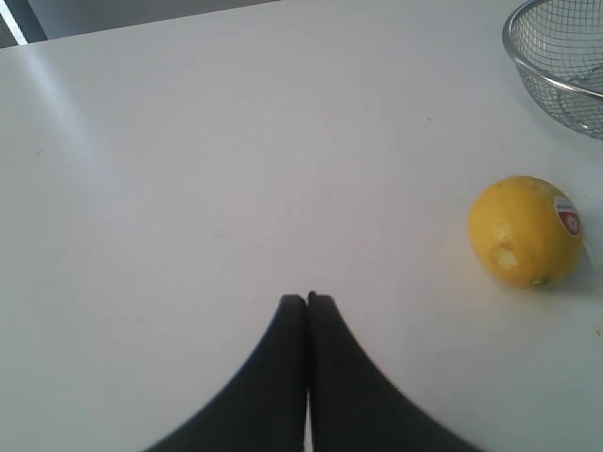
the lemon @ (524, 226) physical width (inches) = 2.4
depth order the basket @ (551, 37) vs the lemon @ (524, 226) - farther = basket
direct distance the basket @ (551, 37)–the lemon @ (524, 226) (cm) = 26.2
